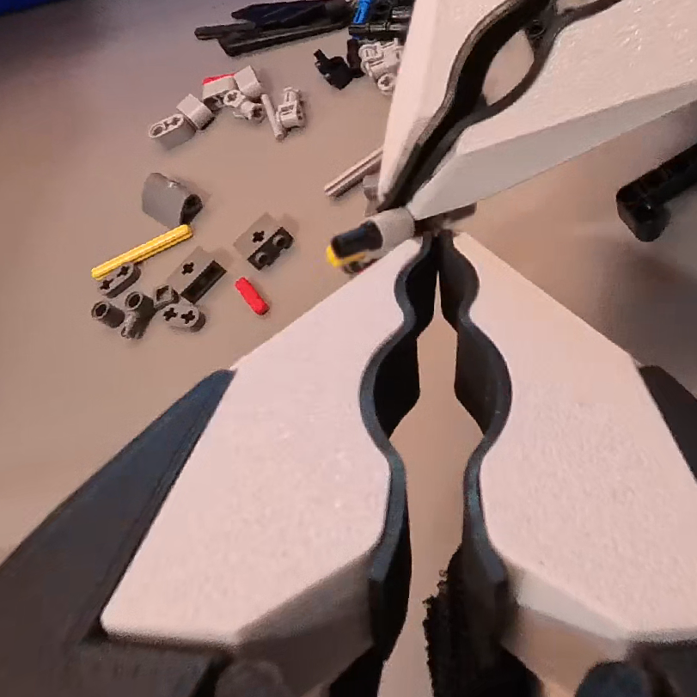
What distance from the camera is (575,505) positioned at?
74 mm

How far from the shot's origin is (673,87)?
0.338 feet

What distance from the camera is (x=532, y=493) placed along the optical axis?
0.076 m

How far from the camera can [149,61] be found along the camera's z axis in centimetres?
30.9

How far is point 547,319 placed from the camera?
10.1 centimetres

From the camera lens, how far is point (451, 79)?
119 mm

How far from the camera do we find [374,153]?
22.6 cm
